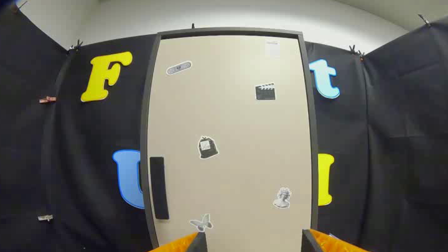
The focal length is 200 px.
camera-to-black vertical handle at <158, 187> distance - 364 millimetres.
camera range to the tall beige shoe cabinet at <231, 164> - 381 millimetres.
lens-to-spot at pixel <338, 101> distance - 979 millimetres.
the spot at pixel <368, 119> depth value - 965 millimetres.
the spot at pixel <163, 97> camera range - 401 millimetres.
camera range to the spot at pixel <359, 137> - 943 millimetres.
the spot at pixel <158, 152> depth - 381 millimetres.
